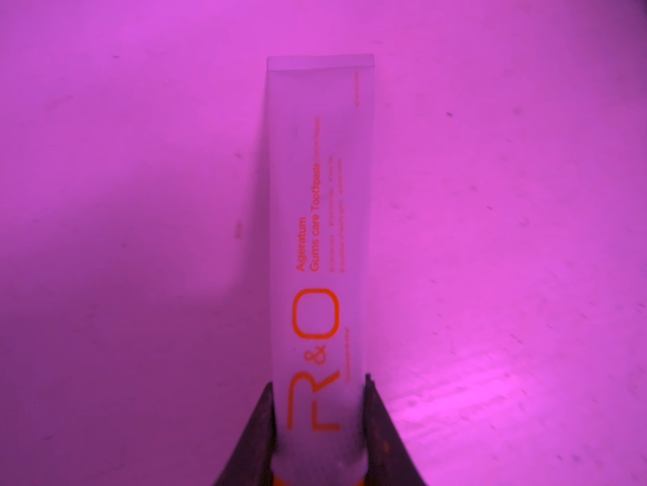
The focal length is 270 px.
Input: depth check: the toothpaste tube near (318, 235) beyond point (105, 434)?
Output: No.
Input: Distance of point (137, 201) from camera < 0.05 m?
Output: No.
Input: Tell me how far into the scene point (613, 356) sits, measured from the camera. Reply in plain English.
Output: Its depth is about 0.113 m.
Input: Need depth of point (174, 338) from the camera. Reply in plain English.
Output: That's 0.115 m.
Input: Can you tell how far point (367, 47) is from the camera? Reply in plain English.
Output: The camera is 0.127 m from point (367, 47).
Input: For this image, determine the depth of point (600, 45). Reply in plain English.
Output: Estimated at 0.127 m.
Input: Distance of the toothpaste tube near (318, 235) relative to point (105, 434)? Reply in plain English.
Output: Close to 0.119 m.
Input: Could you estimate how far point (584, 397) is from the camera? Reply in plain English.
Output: 0.111 m or so.
